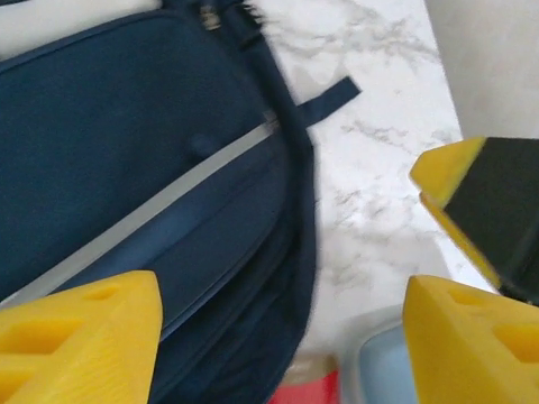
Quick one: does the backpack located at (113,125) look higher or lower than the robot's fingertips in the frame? higher
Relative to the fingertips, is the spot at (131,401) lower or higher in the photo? lower
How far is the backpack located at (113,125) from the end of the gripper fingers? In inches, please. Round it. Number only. 7
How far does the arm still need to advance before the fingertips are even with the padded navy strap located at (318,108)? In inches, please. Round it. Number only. 13
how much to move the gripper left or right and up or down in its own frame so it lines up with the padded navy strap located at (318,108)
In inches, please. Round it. 1 right, then 4 down
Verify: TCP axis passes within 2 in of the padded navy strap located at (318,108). no
